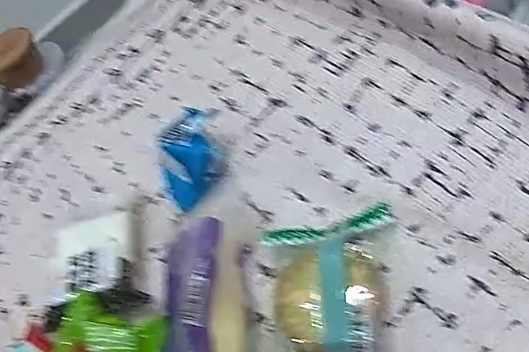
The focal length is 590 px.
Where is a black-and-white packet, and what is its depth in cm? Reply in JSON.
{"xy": [97, 256], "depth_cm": 31.4}
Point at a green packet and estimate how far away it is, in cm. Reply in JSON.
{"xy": [108, 340], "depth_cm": 28.3}
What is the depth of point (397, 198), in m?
0.29
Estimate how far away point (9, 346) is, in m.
0.32
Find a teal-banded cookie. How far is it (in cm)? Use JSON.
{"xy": [331, 301], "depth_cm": 25.0}
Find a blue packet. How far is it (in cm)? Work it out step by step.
Position in the image: (188, 158)
Opposite edges: (173, 119), (205, 197)
Apparent size = sqrt((205 - 173)^2 + (197 - 119)^2) = 84 px
True size: about 4.7 cm
Distance from the camera = focal length * true size / apparent size = 590 * 4.7 / 84 = 33.0 cm
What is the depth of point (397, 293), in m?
0.26
